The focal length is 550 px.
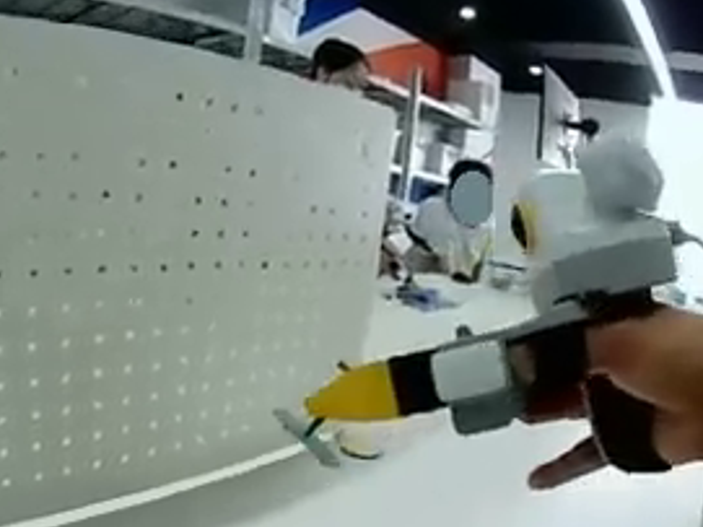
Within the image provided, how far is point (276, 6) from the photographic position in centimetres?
281.8

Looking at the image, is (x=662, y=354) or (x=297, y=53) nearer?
(x=662, y=354)

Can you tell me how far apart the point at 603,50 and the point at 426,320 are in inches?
187.76

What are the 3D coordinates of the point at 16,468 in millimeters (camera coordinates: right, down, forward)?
(-234, 144, 316)

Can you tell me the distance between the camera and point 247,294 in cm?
46.3

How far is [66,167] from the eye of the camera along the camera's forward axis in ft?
1.04

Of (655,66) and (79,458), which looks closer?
(79,458)

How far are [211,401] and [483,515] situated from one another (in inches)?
11.38

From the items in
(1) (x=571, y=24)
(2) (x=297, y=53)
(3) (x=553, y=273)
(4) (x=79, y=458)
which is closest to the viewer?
(3) (x=553, y=273)

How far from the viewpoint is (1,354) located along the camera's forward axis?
0.30 metres

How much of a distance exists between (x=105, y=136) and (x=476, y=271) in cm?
197.0

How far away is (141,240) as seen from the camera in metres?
0.37

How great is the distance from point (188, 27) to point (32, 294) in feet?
8.66

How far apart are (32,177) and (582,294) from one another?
31.6cm

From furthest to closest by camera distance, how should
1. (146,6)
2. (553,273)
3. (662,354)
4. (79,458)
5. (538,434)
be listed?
(146,6) → (538,434) → (79,458) → (553,273) → (662,354)

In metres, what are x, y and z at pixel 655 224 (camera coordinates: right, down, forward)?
(0.139, -0.021, 0.222)

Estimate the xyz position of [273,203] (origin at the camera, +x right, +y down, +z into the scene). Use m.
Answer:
(-0.066, -0.052, 0.468)

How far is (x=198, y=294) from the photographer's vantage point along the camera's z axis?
422 millimetres

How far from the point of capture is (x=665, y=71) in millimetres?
4143

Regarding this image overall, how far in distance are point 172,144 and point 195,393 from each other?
20.6 cm

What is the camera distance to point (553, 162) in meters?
2.07

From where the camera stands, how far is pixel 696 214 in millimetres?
4677

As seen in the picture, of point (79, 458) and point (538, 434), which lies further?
point (538, 434)
